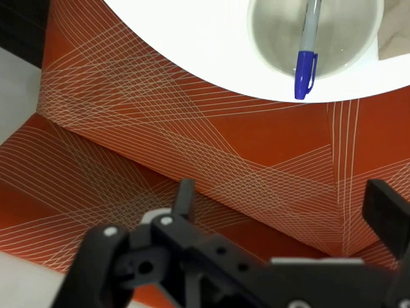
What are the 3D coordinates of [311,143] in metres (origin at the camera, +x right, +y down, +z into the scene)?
(0.279, -0.029, 0.808)

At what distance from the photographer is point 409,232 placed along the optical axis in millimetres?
121

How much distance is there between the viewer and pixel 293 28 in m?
0.357

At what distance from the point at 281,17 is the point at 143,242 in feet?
1.055

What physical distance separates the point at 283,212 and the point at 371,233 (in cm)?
30.1

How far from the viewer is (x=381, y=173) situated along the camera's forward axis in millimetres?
833

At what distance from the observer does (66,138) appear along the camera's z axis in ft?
3.014

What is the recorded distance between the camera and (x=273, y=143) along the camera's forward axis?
832 mm

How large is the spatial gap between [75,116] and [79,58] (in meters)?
0.180

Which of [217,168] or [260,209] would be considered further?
[260,209]

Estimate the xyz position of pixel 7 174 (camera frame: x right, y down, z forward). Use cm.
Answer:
(-49.4, 5.0, 80.9)

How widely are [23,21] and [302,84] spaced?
124.0 cm

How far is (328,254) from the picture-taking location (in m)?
1.121

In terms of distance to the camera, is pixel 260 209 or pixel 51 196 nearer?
pixel 51 196

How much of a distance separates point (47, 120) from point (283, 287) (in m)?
0.981

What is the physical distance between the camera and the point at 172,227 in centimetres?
11.2

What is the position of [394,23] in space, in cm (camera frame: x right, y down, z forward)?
(21.4, -14.8, 34.5)

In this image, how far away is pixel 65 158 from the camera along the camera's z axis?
886mm

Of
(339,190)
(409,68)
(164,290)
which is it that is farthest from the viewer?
(339,190)

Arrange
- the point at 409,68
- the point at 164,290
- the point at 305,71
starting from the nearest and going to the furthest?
the point at 164,290 → the point at 305,71 → the point at 409,68

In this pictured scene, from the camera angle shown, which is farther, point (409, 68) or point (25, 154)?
point (25, 154)

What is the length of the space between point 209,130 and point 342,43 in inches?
20.81

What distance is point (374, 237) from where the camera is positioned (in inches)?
40.02
